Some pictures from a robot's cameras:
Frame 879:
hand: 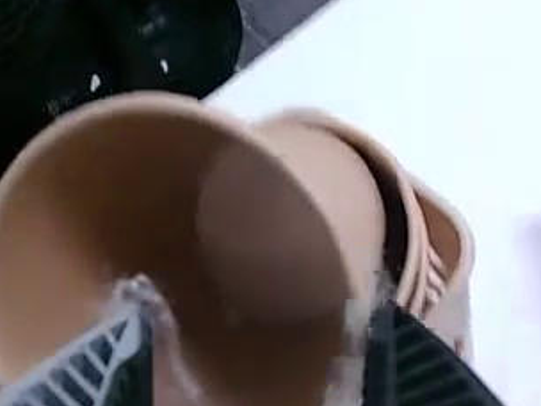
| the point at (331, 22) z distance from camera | 395 mm. |
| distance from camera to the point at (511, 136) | 356 mm. |
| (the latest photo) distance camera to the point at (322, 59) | 388 mm. |
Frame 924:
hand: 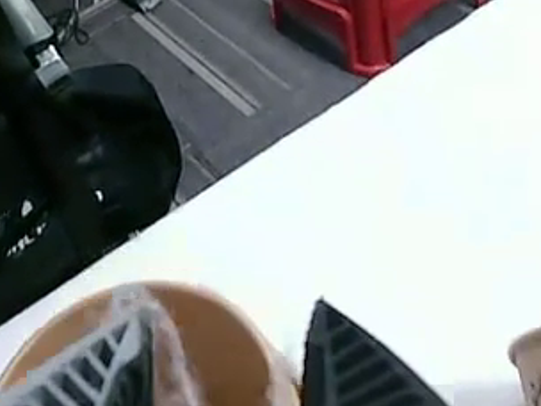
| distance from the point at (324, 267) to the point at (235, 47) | 1206 mm. |
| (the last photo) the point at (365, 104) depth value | 410 mm. |
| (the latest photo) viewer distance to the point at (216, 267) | 373 mm. |
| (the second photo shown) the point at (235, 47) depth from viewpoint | 1523 mm. |
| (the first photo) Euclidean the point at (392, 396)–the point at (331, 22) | 305 mm. |
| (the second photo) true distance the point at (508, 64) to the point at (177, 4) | 1275 mm. |
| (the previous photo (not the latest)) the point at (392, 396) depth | 112 mm. |
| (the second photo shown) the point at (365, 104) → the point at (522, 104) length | 72 mm. |
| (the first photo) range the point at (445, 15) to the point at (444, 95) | 42 mm. |
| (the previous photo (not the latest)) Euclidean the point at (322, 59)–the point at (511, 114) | 88 mm. |
